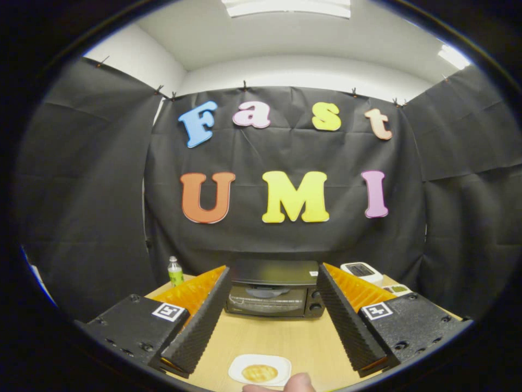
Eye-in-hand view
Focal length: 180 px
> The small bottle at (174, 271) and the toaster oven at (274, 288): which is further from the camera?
The small bottle is the more distant one.
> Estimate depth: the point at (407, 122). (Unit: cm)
I'd estimate 90.1 cm.
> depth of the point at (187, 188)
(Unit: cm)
About 91.9 cm.
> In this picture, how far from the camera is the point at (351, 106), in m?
The point at (351, 106) sits about 0.985 m away.
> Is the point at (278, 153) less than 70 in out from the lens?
Yes.
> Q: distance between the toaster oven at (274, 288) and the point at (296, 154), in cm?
Roughly 77.3 cm.
